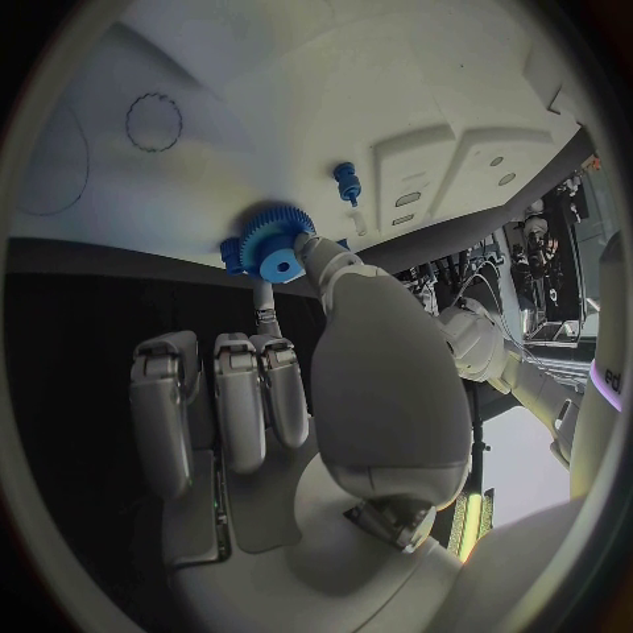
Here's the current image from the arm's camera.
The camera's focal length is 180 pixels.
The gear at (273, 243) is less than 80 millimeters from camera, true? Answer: Nope.
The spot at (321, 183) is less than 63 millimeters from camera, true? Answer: Nope.
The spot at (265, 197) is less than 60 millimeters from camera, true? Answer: Nope.
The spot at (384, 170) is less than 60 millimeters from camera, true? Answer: Nope.
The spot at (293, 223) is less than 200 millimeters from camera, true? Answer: Yep.
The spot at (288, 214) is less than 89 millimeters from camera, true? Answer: Nope.
